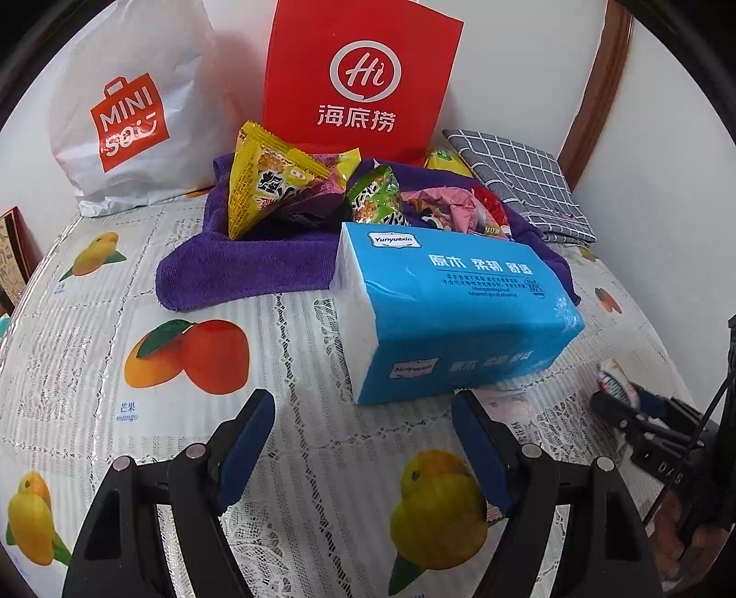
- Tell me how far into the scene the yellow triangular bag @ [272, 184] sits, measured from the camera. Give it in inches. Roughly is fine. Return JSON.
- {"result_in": 7}
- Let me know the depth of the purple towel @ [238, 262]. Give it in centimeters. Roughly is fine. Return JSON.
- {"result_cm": 16}
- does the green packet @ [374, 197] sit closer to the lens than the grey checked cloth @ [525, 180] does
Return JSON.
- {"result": true}
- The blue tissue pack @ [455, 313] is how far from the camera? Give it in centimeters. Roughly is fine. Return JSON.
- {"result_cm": 12}
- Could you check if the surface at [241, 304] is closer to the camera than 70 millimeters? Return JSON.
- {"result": false}
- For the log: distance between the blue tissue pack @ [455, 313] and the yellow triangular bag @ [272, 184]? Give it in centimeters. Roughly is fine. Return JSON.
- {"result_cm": 14}
